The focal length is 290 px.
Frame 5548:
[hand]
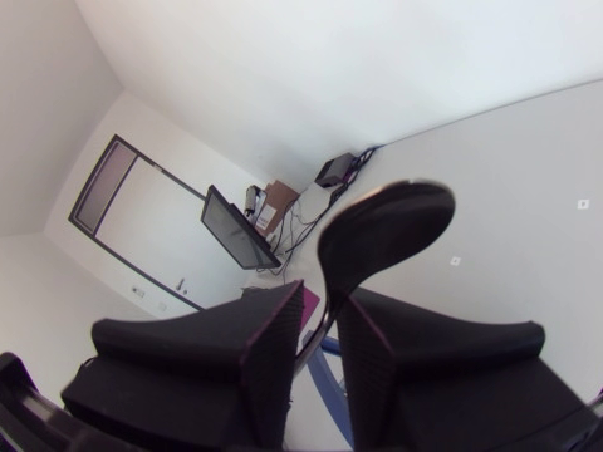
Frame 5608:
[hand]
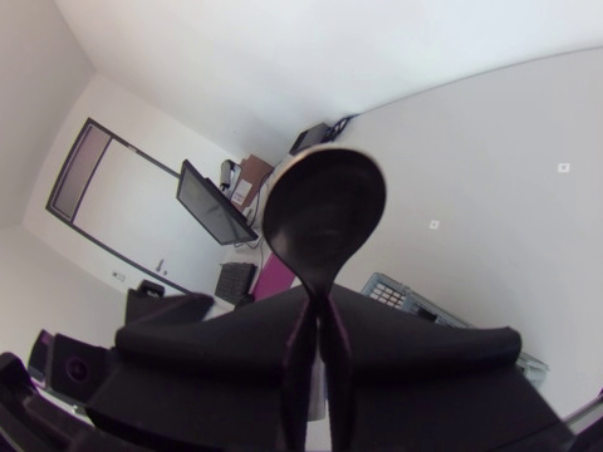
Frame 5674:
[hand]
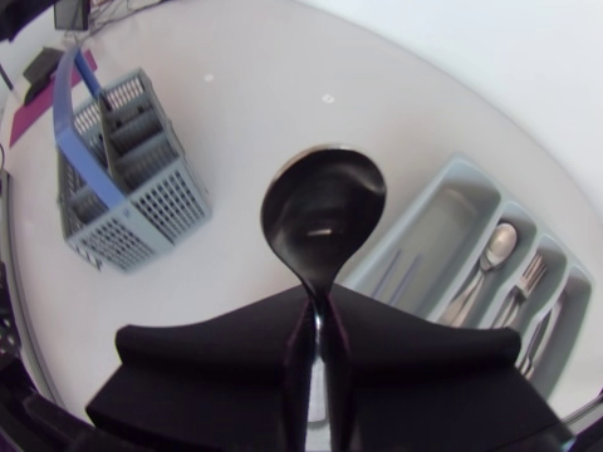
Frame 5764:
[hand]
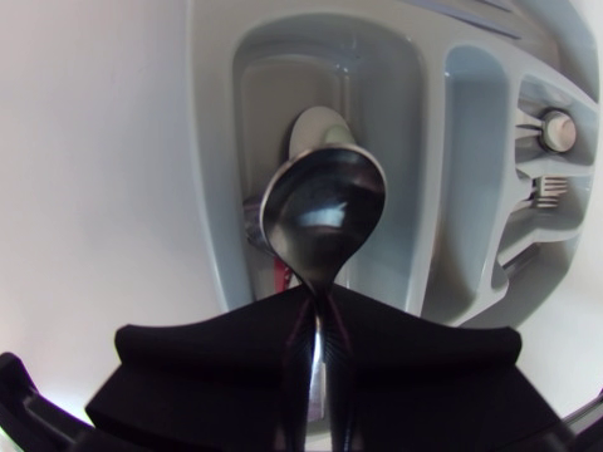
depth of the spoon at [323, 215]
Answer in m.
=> 0.07
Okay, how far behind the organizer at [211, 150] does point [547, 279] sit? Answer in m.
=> 0.16
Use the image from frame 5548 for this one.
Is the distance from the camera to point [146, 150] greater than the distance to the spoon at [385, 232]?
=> Yes
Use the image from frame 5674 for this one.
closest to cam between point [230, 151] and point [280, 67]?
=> point [230, 151]
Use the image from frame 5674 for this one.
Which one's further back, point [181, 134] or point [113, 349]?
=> point [181, 134]
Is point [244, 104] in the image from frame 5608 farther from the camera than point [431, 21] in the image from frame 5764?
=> Yes
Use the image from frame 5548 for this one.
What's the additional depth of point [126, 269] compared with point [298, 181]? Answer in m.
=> 0.45
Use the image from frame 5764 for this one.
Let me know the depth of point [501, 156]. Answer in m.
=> 0.10
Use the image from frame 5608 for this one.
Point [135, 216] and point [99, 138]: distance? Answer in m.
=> 0.90
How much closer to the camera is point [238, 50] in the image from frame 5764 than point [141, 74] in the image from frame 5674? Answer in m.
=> 0.25
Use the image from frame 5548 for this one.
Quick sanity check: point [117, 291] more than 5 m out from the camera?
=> No
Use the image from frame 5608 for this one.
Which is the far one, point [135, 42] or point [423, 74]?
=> point [135, 42]
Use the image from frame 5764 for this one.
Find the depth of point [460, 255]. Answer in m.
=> 0.13
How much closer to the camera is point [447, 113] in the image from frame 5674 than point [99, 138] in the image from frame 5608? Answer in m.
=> 1.85
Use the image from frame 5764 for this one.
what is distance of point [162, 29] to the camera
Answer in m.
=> 0.07
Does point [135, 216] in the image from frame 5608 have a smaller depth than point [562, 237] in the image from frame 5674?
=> No
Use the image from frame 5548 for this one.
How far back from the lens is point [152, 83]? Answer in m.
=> 1.78
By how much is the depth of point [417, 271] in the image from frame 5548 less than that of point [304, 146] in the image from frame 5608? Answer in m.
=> 0.63
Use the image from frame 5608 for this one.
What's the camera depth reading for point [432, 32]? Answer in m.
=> 0.46
